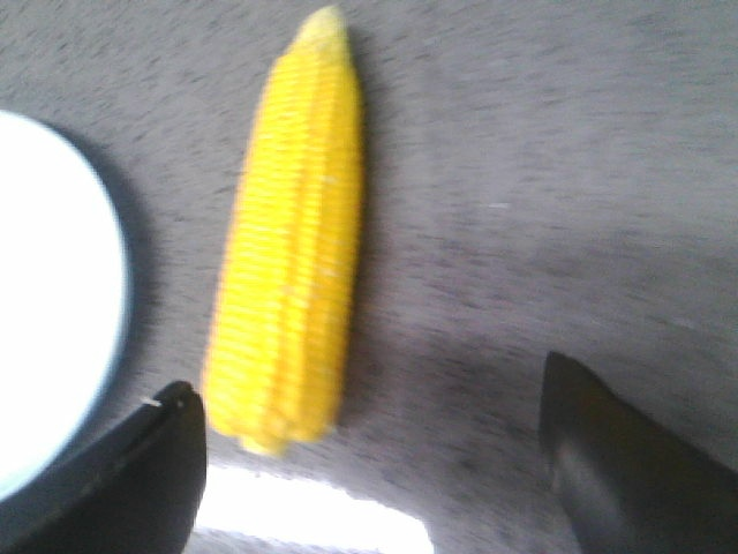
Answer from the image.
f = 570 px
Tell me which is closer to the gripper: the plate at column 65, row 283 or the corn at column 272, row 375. Go with the corn.
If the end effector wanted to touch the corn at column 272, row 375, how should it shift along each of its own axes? Move 3.4 cm left, 3.0 cm down and 6.4 cm forward.
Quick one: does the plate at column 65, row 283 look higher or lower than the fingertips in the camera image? In the camera image, the plate at column 65, row 283 appears higher than the fingertips.
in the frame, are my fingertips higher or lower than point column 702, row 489 The fingertips are higher in the frame.
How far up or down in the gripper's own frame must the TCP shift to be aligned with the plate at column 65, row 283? You'd move 2.5 cm down.
